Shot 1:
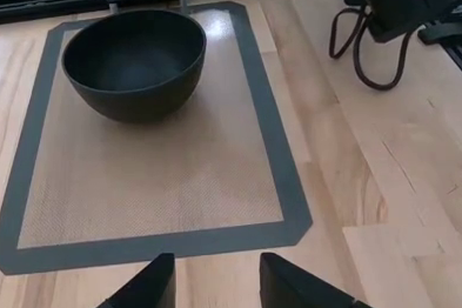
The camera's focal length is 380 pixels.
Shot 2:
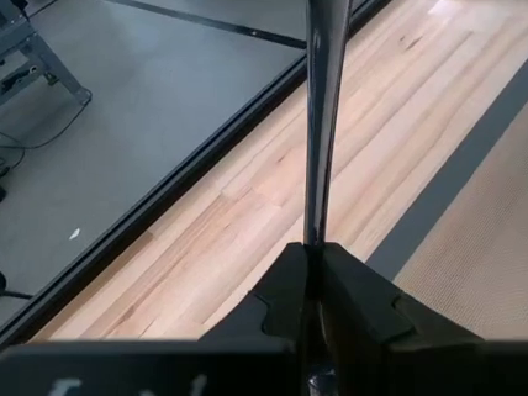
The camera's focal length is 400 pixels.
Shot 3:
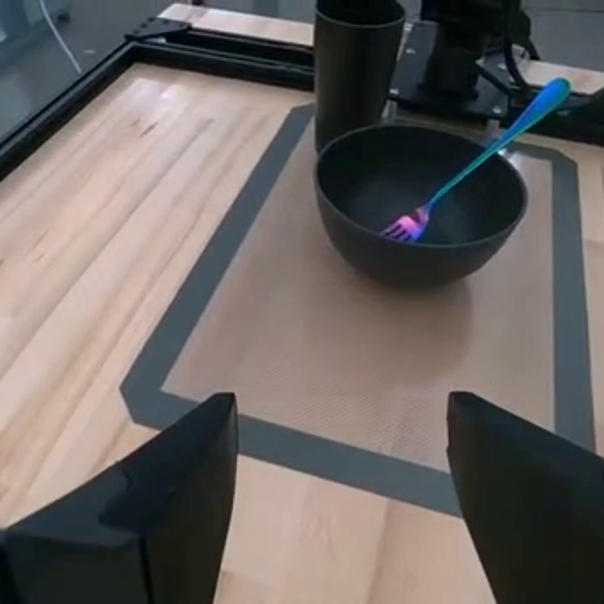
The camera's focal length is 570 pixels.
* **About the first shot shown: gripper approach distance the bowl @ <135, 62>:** 38.8 cm
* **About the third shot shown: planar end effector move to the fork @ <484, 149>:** right 13.3 cm, up 3.2 cm
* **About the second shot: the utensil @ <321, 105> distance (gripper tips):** 4.5 cm
